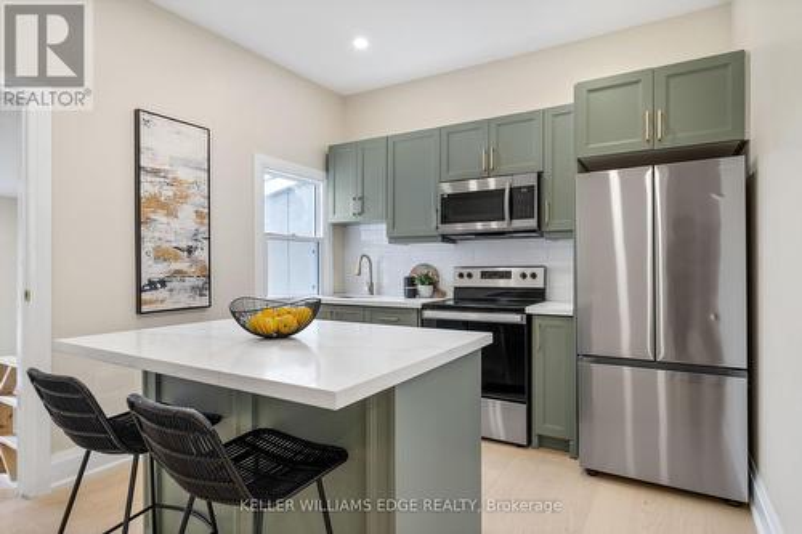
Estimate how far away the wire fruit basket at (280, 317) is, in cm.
179.8
